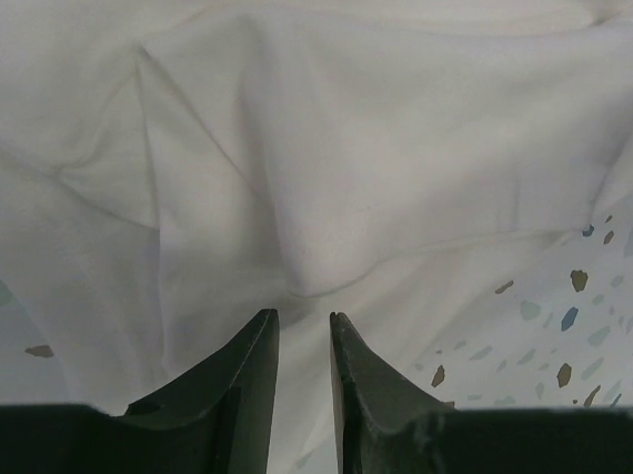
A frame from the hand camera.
Query: Which is closer: the white cloth seen at (353, 143), point (1, 99)?
Result: Looks like point (1, 99).
Query: Which is closer: point (568, 395), point (90, 149)?
Result: Looks like point (90, 149).
Query: Which is closer: point (505, 240), point (110, 207)?
Result: Looks like point (110, 207).
Query: Which is closer: point (130, 214), point (177, 390)?
Result: Looks like point (177, 390).
Query: Let me check the distance from the white cloth seen at (353, 143) to point (110, 207). No need to be exact.
Result: Around 78 mm, point to point.
